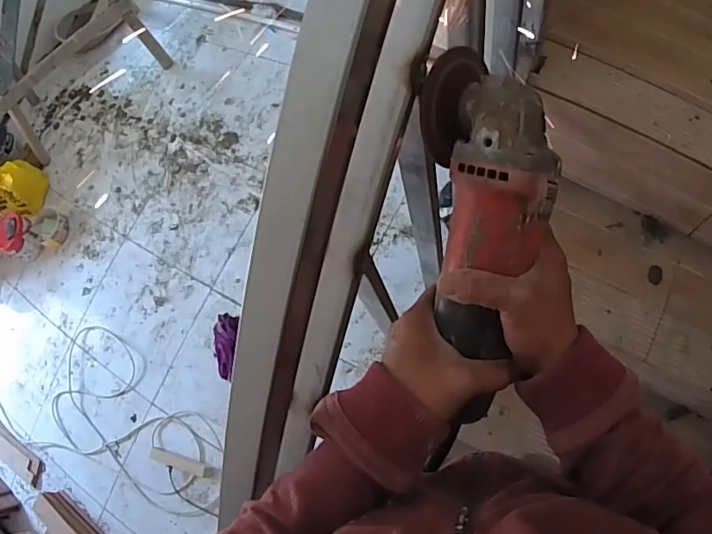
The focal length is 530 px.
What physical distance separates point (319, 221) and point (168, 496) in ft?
5.894

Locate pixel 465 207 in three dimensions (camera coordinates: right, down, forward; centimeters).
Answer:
(7.2, -3.9, 34.4)

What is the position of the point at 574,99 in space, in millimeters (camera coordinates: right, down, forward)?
(339, -263, 753)

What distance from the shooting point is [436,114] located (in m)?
0.353

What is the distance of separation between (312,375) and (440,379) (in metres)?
0.151

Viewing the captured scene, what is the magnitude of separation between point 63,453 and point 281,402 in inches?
81.73

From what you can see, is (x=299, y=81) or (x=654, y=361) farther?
(x=654, y=361)

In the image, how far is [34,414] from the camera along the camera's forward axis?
1.993 metres

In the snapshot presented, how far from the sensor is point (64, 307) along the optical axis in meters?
2.102

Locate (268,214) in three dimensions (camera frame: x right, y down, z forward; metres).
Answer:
(-0.048, -0.028, 0.287)

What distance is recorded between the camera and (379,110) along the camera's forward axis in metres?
0.346

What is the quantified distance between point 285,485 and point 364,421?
78 millimetres

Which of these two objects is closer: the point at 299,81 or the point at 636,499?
the point at 299,81

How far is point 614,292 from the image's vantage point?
33.99 inches

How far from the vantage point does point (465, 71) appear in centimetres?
36.2

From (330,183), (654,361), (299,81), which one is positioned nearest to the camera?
(299,81)

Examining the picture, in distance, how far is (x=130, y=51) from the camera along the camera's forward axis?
2.543 m

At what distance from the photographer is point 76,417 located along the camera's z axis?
6.351 feet

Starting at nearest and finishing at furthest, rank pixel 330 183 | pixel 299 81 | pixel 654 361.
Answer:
pixel 299 81
pixel 330 183
pixel 654 361

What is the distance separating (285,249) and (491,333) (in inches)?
5.86

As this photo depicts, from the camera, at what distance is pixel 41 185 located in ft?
7.430

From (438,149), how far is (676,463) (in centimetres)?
27.9
